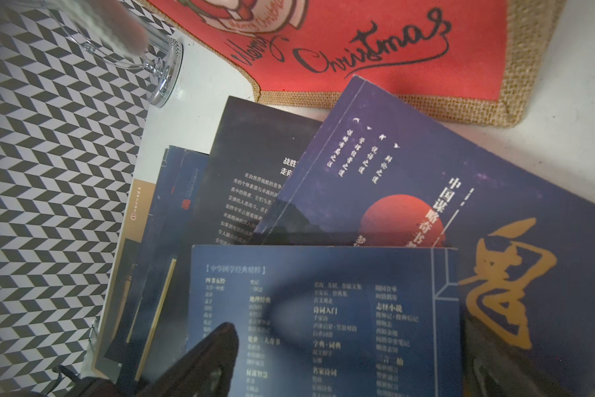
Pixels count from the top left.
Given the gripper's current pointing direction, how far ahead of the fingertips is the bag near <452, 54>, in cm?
Approx. 6cm.
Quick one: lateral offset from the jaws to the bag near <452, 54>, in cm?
Probably 6cm right.
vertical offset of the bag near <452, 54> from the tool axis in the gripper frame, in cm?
Move 10cm up.
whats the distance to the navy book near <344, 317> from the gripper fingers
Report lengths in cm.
Distance is 1cm.
